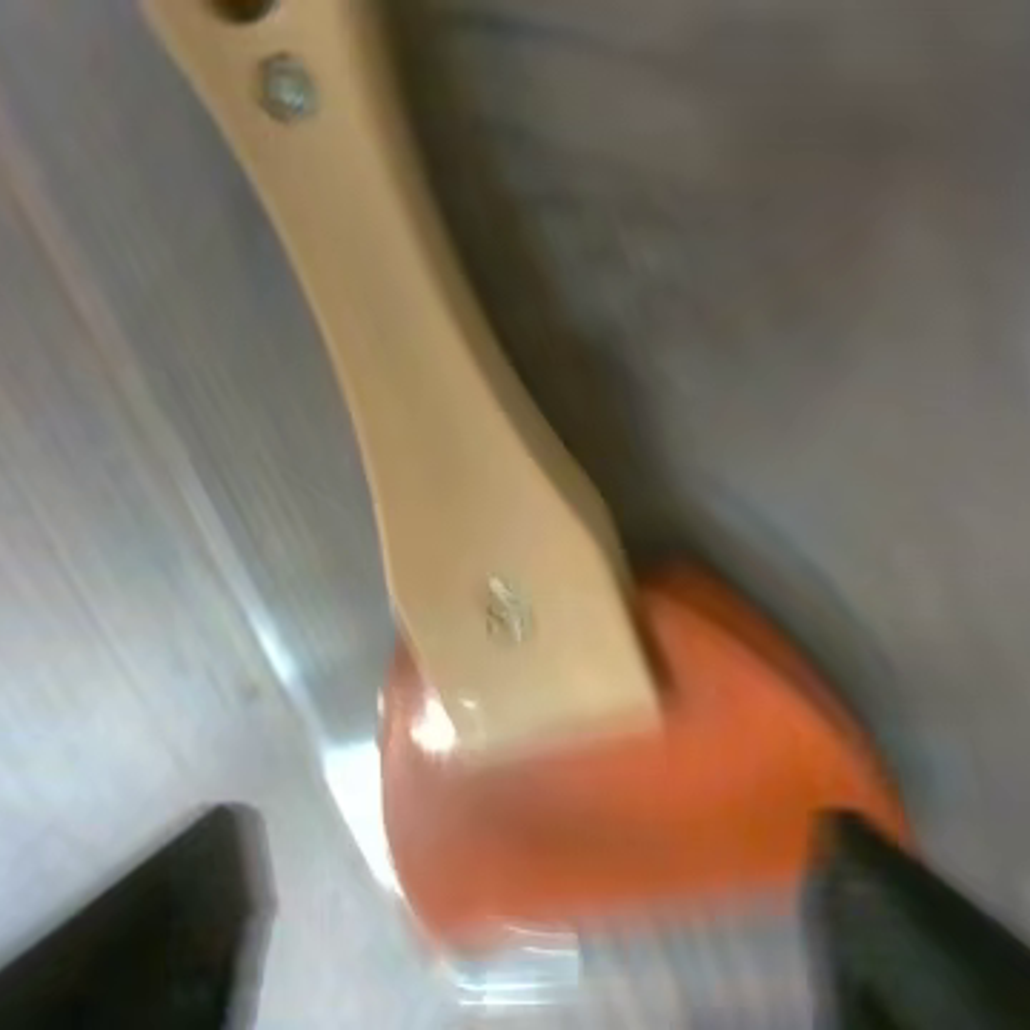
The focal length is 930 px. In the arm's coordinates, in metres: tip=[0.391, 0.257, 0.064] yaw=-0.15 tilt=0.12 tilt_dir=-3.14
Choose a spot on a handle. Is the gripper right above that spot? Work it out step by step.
Handle: at (496, 530)
Where the gripper would land: (563, 611)
Offset right in the picture ≈ -0.010 m
Offset up in the picture ≈ 0.012 m
Picture right, in the arm's axes = (cos(yaw), sin(yaw)) = (cos(-0.15), sin(-0.15)) = (0.989, -0.149)
Picture up, in the arm's axes = (-sin(yaw), cos(yaw)) = (0.149, 0.989)
Move = offset right × picture right + offset up × picture up = -0.010 × (0.989, -0.149) + 0.012 × (0.149, 0.989) = (-0.008, 0.013) m
New position = tip + move = (0.391, 0.257) + (-0.008, 0.013) = (0.383, 0.270) m
Distance to move = √((-0.008)² + 0.013²) = 0.015 m
Lined up (within 0.02 m)? 0.015 < 0.02, so yes
